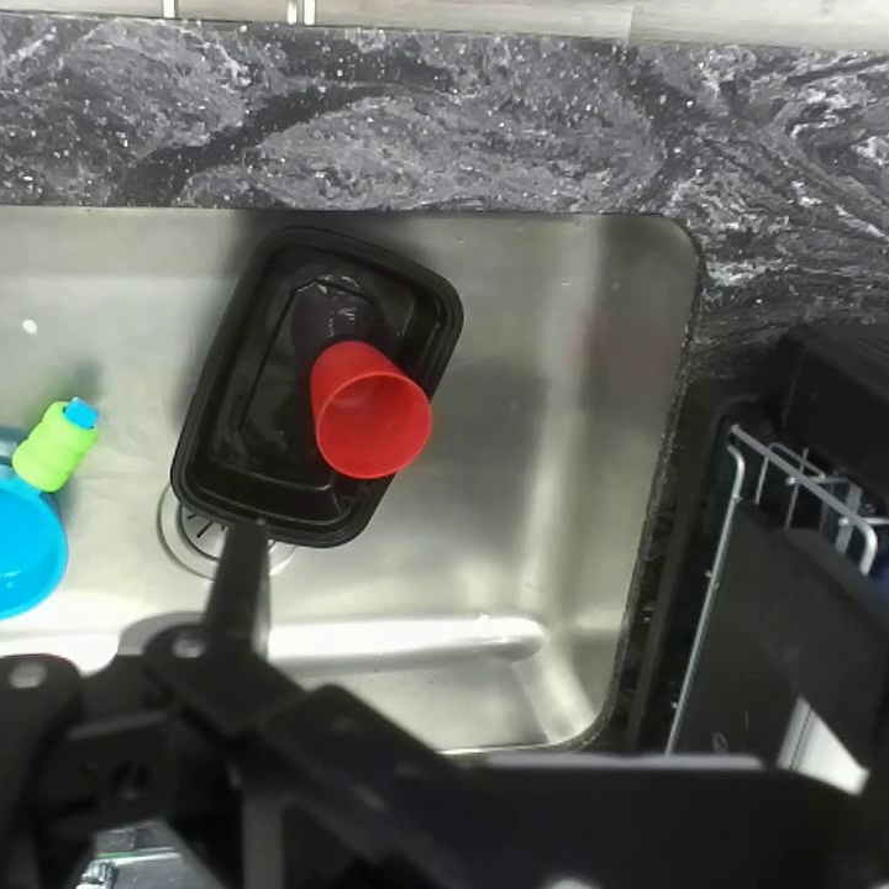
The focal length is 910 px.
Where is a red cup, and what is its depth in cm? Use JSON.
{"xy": [368, 411], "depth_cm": 63.4}
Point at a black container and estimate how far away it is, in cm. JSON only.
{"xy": [330, 292], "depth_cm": 63.0}
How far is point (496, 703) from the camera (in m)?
0.700
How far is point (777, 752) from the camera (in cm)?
48.3
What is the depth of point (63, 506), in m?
0.680
